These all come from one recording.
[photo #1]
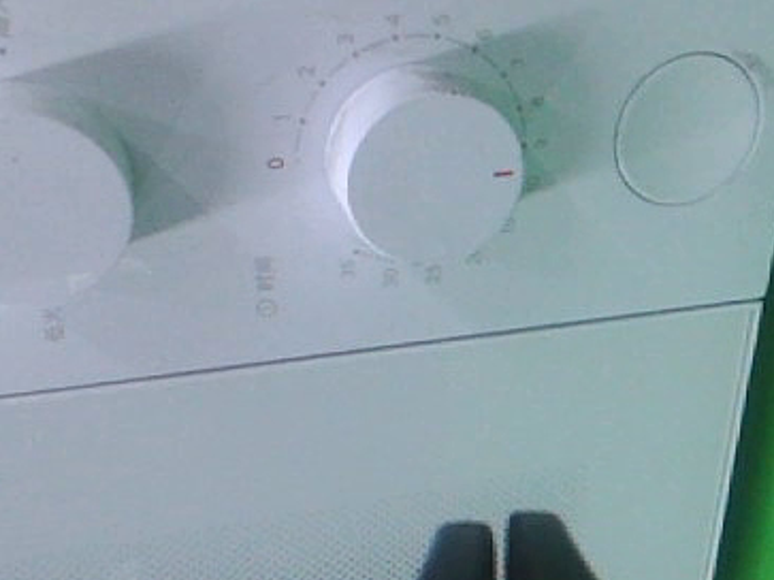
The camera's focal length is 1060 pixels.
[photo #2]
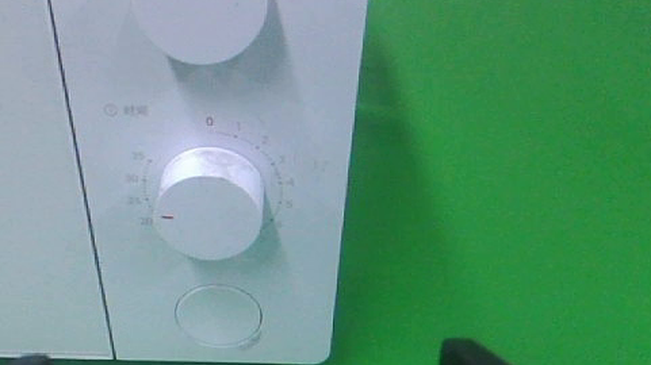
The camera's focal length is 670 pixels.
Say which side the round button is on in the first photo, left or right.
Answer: right
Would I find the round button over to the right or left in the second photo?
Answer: left
